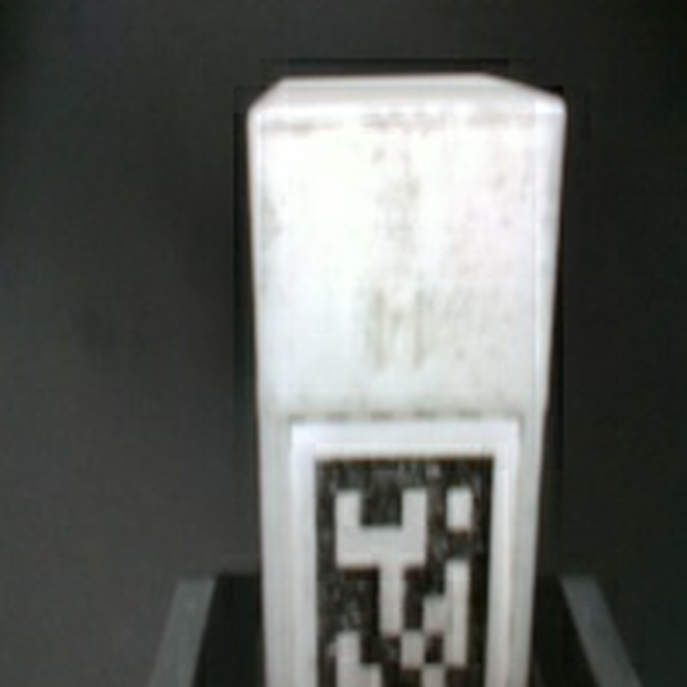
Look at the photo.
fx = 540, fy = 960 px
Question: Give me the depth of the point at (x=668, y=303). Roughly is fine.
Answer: The photo places the point at (x=668, y=303) at a depth of 5 in.

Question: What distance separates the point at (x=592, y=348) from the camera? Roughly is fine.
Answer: The estimated depth of the point at (x=592, y=348) from the camera is 4 in.

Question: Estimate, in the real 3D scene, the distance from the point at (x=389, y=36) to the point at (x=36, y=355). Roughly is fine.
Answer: Measured point to point, the point at (x=389, y=36) and the point at (x=36, y=355) are 3 in apart.

